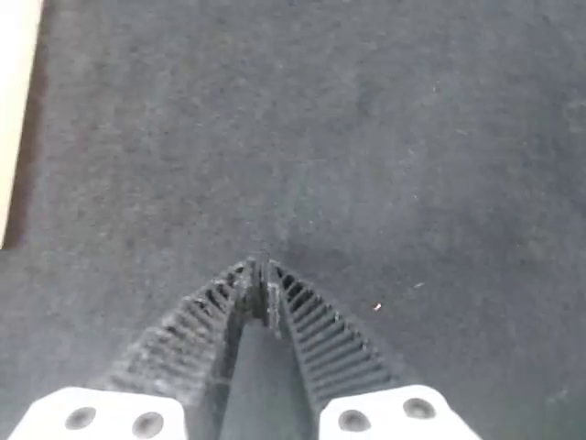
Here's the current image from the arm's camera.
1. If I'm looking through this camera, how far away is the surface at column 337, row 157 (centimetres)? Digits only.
14.4
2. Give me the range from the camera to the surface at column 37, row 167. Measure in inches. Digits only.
5.5
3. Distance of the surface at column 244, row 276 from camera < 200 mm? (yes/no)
Yes
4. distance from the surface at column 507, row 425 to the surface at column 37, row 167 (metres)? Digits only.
0.179
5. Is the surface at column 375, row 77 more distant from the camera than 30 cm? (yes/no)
No
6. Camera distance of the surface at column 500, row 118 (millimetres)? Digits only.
147
